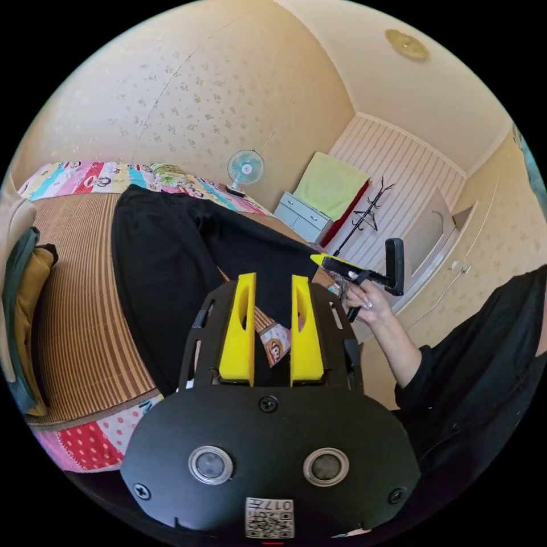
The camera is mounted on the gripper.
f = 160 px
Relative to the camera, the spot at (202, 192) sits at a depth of one hundred eight centimetres.
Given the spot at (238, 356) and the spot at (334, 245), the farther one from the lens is the spot at (334, 245).
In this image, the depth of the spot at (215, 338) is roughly seven centimetres.
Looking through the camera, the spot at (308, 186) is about two hundred forty-one centimetres away.
